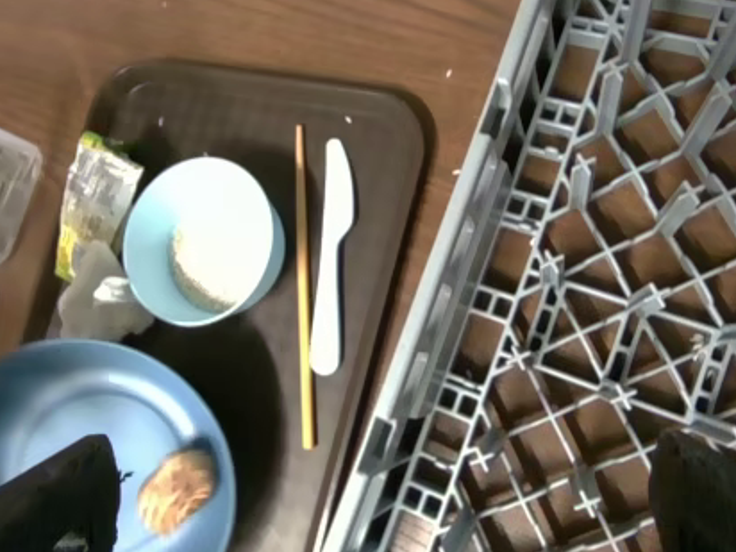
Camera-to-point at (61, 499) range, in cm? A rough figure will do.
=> ~8 centimeters
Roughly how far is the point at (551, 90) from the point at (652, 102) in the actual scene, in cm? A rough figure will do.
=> ~7 centimeters
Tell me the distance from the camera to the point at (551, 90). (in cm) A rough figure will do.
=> ~39 centimeters
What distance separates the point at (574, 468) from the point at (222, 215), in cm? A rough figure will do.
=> ~30 centimeters
